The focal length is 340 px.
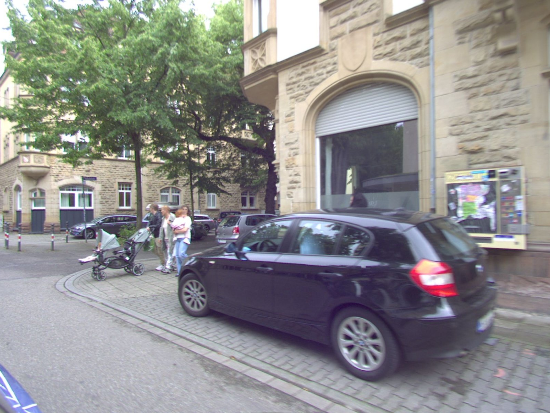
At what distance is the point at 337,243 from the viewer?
12.8 ft

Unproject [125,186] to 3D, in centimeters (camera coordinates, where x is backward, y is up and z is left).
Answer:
(-2659, 152, 1158)

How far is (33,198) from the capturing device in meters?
23.7

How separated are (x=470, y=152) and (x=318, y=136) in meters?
3.12

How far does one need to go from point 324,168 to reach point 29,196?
951 inches

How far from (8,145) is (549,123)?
33048 mm

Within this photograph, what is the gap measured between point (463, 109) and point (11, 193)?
30494 millimetres

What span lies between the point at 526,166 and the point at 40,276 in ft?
33.0

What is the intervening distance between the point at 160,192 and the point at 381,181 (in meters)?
21.1

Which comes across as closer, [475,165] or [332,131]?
[475,165]

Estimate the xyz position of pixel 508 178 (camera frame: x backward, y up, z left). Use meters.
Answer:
(-4.28, 0.34, -2.91)

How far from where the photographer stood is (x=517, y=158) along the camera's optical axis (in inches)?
179

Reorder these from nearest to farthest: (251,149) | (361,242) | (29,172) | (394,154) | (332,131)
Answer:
(361,242) < (332,131) < (394,154) < (251,149) < (29,172)

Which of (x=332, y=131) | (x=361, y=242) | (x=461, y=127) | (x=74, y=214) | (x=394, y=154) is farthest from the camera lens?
(x=74, y=214)

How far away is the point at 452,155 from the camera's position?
16.5ft

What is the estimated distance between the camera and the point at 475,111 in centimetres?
484

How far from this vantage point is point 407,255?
13.2ft

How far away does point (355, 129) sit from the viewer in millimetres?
6653

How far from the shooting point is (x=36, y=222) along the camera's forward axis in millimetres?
23521

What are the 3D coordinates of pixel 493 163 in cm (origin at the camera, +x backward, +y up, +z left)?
(-467, 57, -296)

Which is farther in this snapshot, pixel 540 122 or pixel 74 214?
pixel 74 214

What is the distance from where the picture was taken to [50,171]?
23378mm
